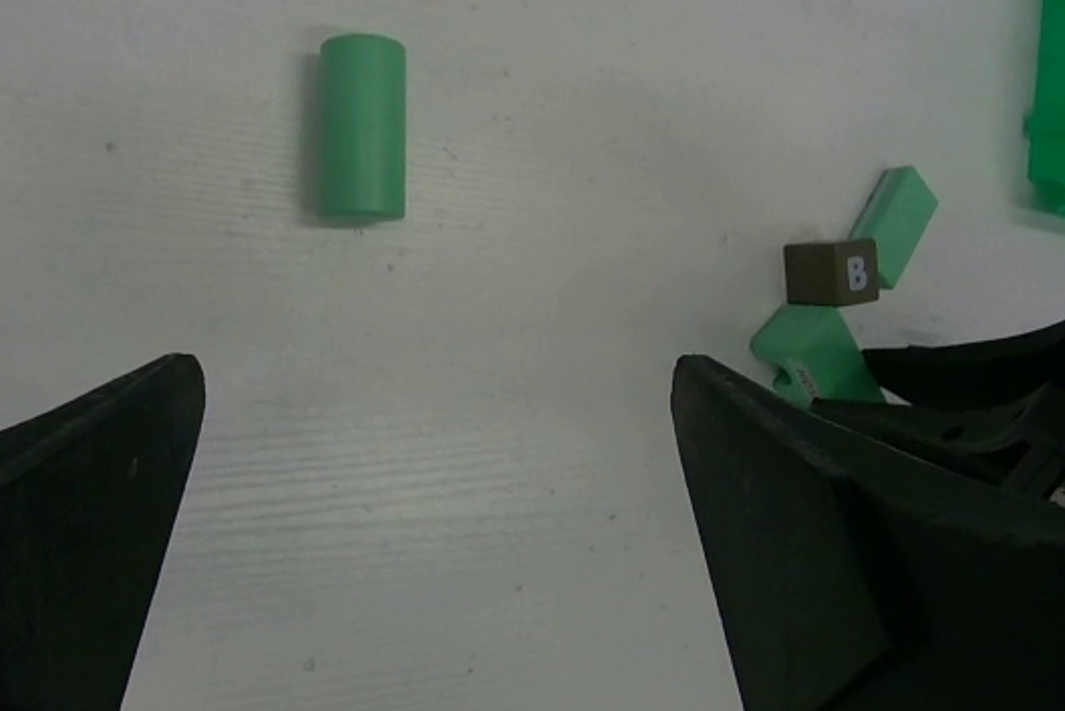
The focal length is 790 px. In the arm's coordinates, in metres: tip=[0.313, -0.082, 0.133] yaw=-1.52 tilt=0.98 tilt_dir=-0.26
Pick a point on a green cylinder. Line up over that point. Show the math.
Green cylinder: at (363, 67)
Spot straight below the gripper: (281, 376)
Offset right in the picture ≈ 0.018 m
Offset up in the picture ≈ 0.100 m
Picture right, in the arm's axes = (cos(yaw), sin(yaw)) = (cos(-1.52), sin(-1.52)) = (0.051, -0.999)
Picture up, in the arm's axes = (-sin(yaw), cos(yaw)) = (0.999, 0.051)
Move = offset right * picture right + offset up * picture up = 0.018 * (0.051, -0.999) + 0.100 * (0.999, 0.051) = (0.101, -0.013) m
Target = tip + move = (0.313, -0.082) + (0.101, -0.013) = (0.414, -0.095) m
Length of the move = sqrt(0.101^2 + (-0.013)^2) = 0.102 m
Already lined up (within 0.02 m)? 0.102 >= 0.02, so no
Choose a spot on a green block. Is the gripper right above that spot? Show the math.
Green block: at (894, 218)
Spot straight below the gripper: (281, 376)
Offset right in the picture ≈ 0.297 m
Offset up in the picture ≈ 0.074 m
Picture right, in the arm's axes = (cos(yaw), sin(yaw)) = (cos(-1.52), sin(-1.52)) = (0.051, -0.999)
Picture up, in the arm's axes = (-sin(yaw), cos(yaw)) = (0.999, 0.051)
Move = offset right * picture right + offset up * picture up = 0.297 * (0.051, -0.999) + 0.074 * (0.999, 0.051) = (0.089, -0.293) m
Target = tip + move = (0.313, -0.082) + (0.089, -0.293) = (0.402, -0.375) m
Length of the move = sqrt(0.089^2 + (-0.293)^2) = 0.306 m
Lined up (within 0.02 m)? 0.306 >= 0.02, so no
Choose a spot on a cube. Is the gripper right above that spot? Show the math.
Cube: at (836, 272)
Spot straight below the gripper: (281, 376)
Offset right in the picture ≈ 0.239 m
Offset up in the picture ≈ 0.043 m
Picture right, in the arm's axes = (cos(yaw), sin(yaw)) = (cos(-1.52), sin(-1.52)) = (0.051, -0.999)
Picture up, in the arm's axes = (-sin(yaw), cos(yaw)) = (0.999, 0.051)
Move = offset right * picture right + offset up * picture up = 0.239 * (0.051, -0.999) + 0.043 * (0.999, 0.051) = (0.055, -0.237) m
Target = tip + move = (0.313, -0.082) + (0.055, -0.237) = (0.368, -0.319) m
Length of the move = sqrt(0.055^2 + (-0.237)^2) = 0.243 m
Lined up (within 0.02 m)? 0.243 >= 0.02, so no
